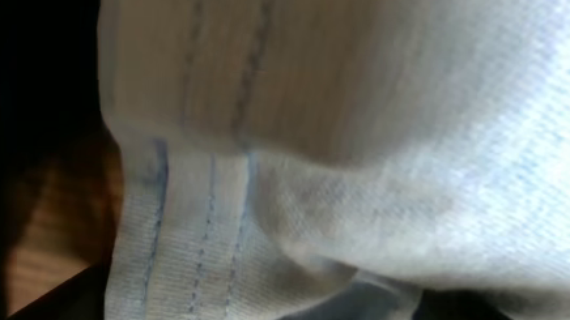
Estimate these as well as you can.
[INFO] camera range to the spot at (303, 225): 7 centimetres.
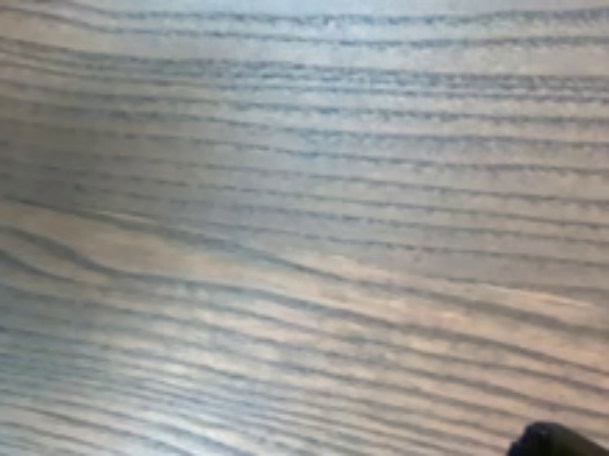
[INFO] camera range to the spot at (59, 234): 22 centimetres.
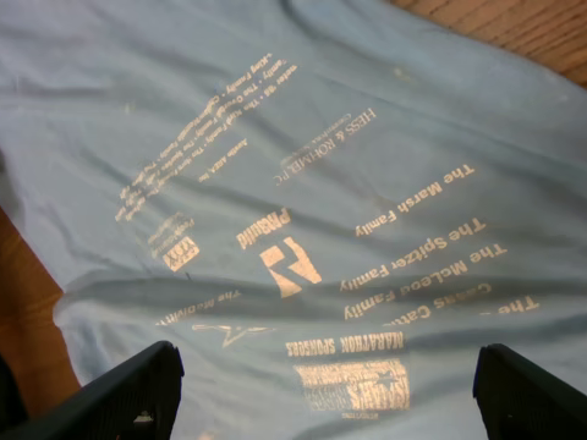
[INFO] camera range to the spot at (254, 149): 29 centimetres.
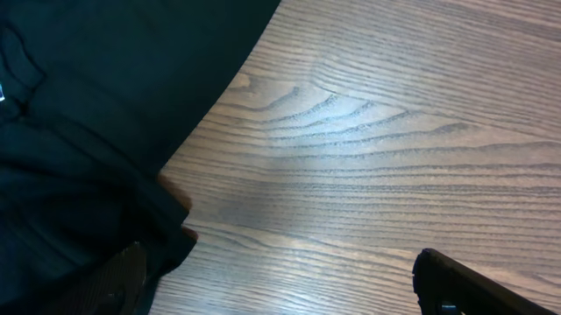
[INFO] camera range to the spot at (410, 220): 25 centimetres.
